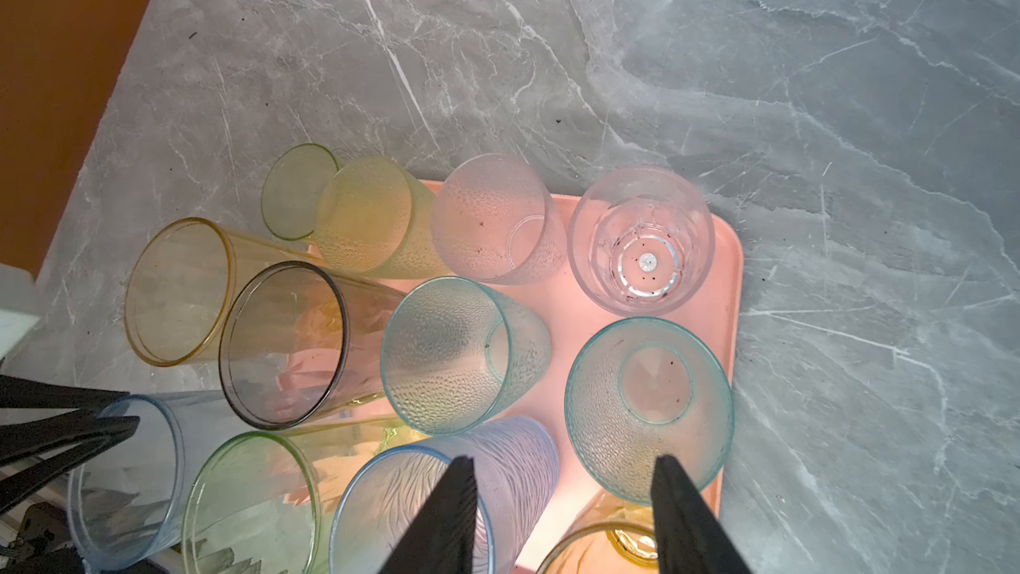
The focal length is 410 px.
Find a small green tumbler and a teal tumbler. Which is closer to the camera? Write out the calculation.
Small green tumbler: pixel (294, 192), depth ≈ 32.4 cm
Teal tumbler: pixel (645, 402), depth ≈ 20.1 cm
Comparison: 20.1 < 32.4
Answer: teal tumbler
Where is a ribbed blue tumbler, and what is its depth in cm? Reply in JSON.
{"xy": [385, 498], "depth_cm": 19.8}
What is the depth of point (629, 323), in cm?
20.5
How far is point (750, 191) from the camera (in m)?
0.32
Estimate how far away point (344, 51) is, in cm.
44.8
